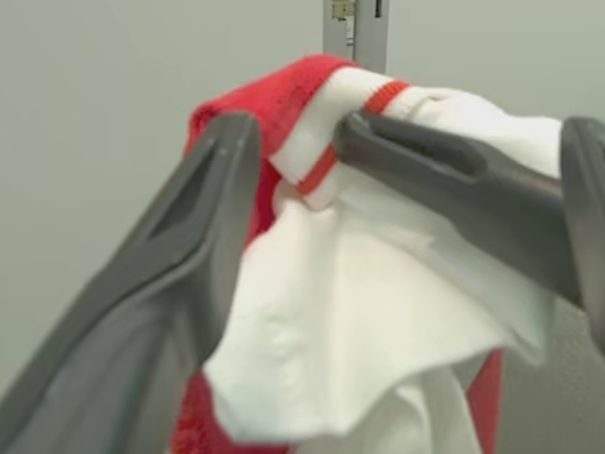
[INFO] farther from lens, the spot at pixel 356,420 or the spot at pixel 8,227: spot at pixel 8,227
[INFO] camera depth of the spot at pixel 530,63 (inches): 38.0
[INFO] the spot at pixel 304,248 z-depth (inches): 5.3
